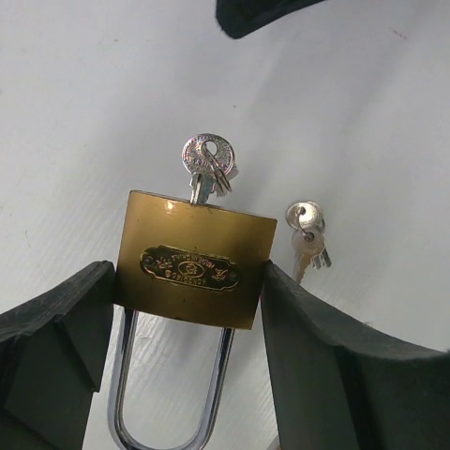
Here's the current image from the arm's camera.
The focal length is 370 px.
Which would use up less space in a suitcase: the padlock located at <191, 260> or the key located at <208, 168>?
the key
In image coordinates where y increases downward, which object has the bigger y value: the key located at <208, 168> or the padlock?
the padlock
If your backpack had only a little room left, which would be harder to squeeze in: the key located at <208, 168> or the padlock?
the padlock
